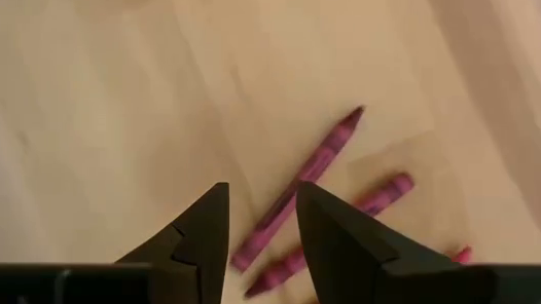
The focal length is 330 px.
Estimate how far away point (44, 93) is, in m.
0.15
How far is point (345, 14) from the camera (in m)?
0.15
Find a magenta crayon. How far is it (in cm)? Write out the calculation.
Pixel: (338, 136)
Endpoints: (235, 268), (361, 107)
Size in pixels = sqrt((361 - 235)^2 + (268 - 107)^2) = 204 px
True size: about 9.4 cm
Depth = focal length * true size / size in pixels = 330 * 9.4 / 204 = 15.2 cm
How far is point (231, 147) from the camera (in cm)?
15.2
